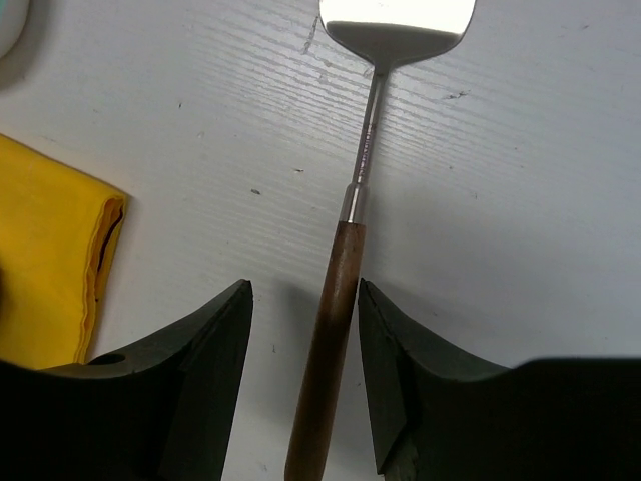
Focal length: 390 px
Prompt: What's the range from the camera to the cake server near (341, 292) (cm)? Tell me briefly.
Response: The depth is 14.4 centimeters.

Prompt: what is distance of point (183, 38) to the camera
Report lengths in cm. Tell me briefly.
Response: Approximately 16.9 centimeters.

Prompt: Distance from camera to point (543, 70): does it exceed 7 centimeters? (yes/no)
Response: Yes.

